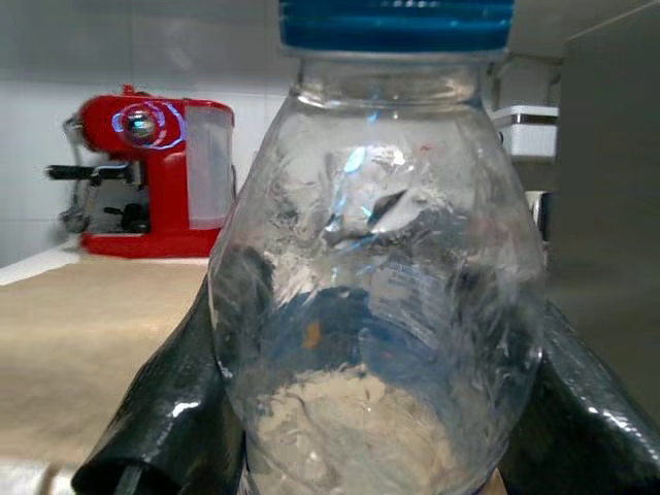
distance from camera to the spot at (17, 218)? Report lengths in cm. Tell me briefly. The estimated depth of the spot at (17, 218) from the camera is 85.0 cm.
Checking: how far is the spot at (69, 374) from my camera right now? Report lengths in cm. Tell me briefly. The estimated depth of the spot at (69, 374) from the camera is 35.8 cm.
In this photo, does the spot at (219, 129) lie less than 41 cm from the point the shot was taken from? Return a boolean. false
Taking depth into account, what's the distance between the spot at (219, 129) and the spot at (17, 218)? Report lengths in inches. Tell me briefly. The 3D distance between the spot at (219, 129) and the spot at (17, 218) comes to 18.8 in.
